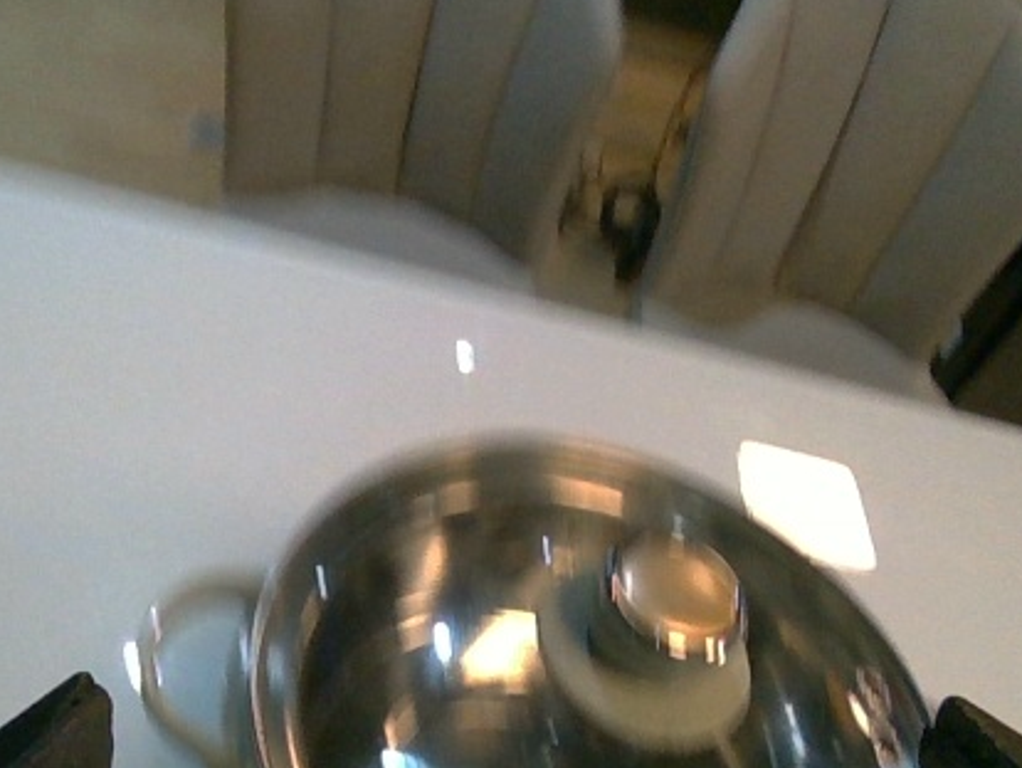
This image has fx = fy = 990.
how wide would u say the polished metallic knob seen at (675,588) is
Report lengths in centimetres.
I'd say 4 cm.
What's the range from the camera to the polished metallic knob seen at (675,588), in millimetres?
291 mm from the camera.
